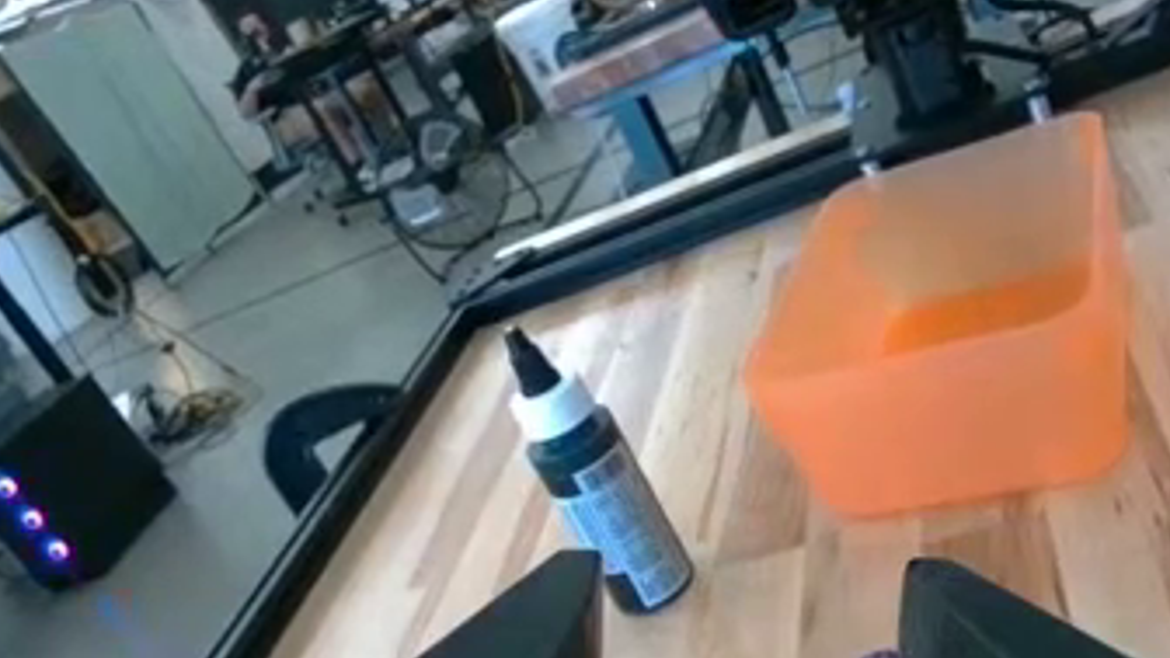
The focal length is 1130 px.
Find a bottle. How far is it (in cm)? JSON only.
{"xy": [579, 454], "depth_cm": 40.7}
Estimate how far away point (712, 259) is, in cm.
74.0
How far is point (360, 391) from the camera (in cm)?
69.9
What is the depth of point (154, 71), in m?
4.908
